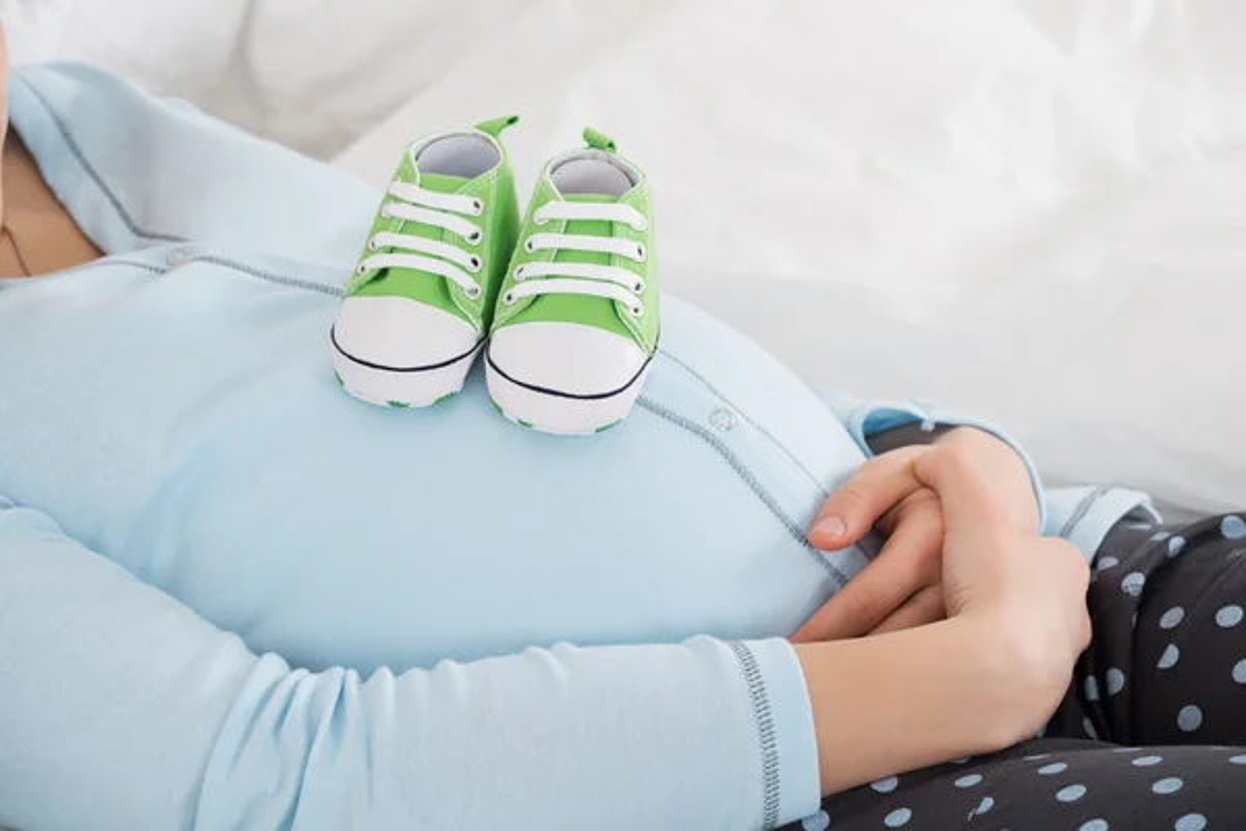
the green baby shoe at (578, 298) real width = 5.6 centimeters
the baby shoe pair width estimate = 11.3 centimeters
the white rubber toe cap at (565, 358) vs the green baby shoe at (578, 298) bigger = the green baby shoe
